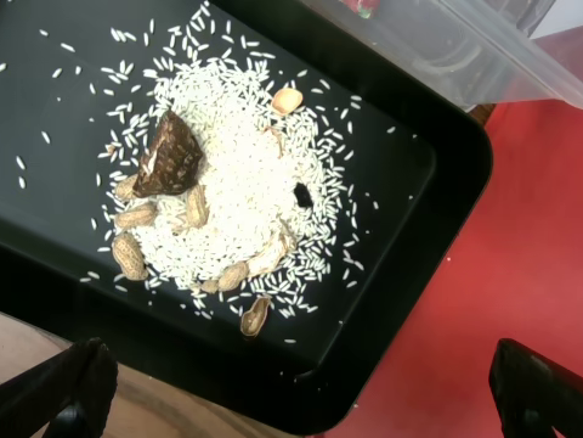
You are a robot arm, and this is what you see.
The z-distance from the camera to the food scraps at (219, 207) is 22 cm.
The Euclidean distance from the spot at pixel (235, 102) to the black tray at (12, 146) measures 12 cm.
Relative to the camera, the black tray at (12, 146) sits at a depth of 21 cm.
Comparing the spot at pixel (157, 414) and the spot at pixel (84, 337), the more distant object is the spot at pixel (157, 414).
